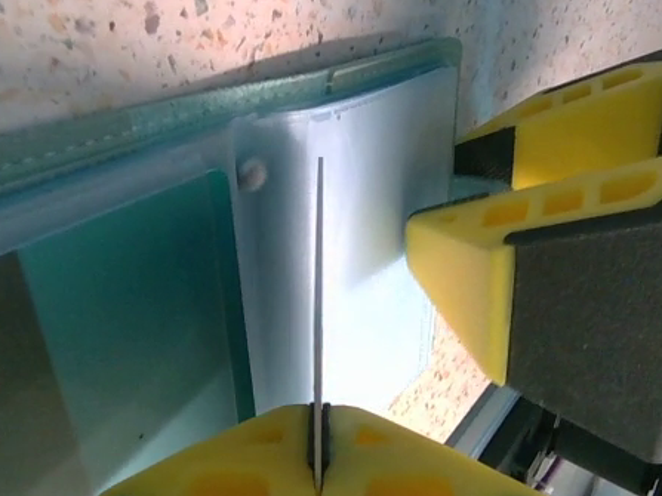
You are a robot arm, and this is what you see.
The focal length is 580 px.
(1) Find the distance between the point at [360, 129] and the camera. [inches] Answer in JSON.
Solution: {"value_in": 4.7}
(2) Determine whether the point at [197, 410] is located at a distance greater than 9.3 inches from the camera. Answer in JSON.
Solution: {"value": false}
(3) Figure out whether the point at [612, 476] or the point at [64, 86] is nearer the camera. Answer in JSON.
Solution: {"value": "point at [64, 86]"}
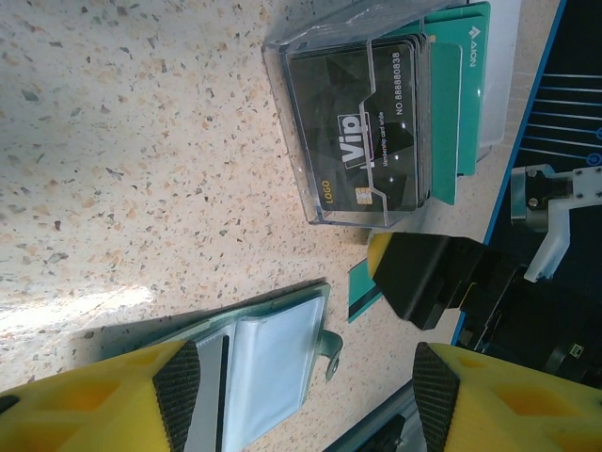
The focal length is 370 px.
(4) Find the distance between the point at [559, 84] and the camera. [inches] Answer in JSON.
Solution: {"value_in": 21.2}
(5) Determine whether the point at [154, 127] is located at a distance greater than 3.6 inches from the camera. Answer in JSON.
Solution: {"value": true}
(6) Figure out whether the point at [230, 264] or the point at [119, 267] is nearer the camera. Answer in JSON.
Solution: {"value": "point at [119, 267]"}
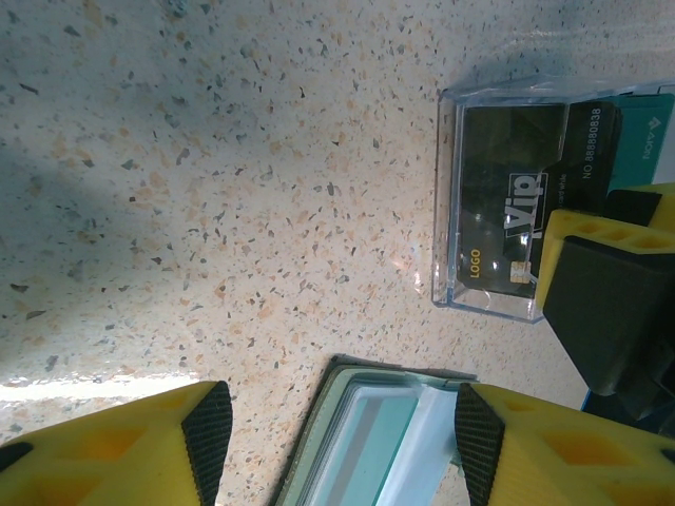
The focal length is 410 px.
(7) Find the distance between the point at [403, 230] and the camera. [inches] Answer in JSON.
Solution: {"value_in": 7.2}
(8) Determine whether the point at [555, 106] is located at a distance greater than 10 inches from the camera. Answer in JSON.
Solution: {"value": false}
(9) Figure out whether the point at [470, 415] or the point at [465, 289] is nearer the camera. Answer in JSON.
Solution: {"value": "point at [470, 415]"}
